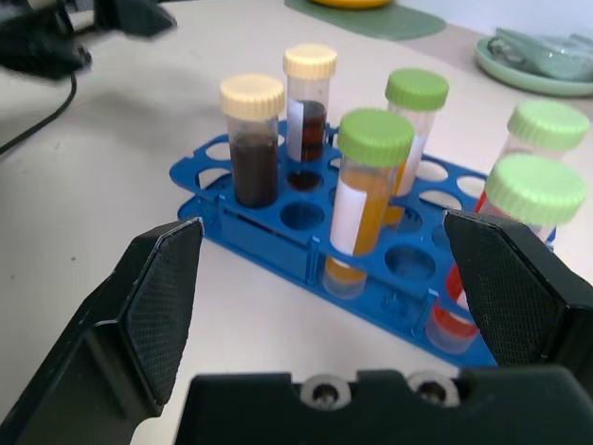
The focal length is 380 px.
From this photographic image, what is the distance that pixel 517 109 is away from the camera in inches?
7.57

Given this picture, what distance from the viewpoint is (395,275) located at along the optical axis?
19.8 centimetres

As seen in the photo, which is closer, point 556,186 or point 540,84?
point 556,186

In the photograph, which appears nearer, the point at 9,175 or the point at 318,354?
the point at 318,354

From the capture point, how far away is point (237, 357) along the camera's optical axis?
0.679 ft

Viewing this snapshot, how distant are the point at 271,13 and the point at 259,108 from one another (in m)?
0.597

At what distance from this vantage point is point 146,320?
66 mm

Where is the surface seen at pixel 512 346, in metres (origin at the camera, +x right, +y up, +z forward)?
(0.042, -0.024, 0.073)

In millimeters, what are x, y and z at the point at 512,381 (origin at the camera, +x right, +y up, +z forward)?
(27, -20, 46)

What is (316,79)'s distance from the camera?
0.228 meters

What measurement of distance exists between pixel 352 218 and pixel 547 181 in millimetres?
83

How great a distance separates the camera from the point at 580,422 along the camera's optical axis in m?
0.041

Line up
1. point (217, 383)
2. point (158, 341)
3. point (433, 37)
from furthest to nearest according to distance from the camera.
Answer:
point (433, 37)
point (158, 341)
point (217, 383)

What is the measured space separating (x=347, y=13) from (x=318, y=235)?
2.089ft

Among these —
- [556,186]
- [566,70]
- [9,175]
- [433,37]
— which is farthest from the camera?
[433,37]

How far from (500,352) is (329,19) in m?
0.717

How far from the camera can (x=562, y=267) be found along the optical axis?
0.220 ft

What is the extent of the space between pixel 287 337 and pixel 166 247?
157mm

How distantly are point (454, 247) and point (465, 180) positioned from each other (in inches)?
10.50

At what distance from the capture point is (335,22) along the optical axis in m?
0.661

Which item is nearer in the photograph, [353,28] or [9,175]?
[9,175]

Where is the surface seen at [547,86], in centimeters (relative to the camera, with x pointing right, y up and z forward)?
(31.3, 17.0, 46.2)

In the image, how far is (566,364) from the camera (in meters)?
0.061
